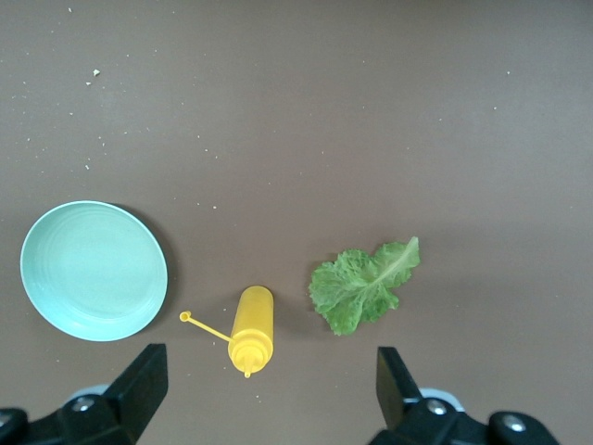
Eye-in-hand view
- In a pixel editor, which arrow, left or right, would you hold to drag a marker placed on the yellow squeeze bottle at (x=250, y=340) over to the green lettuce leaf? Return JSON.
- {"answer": "right"}
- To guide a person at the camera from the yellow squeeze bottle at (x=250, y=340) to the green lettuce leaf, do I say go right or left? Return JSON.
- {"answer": "right"}
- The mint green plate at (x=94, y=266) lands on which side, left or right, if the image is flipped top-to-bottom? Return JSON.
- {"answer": "left"}
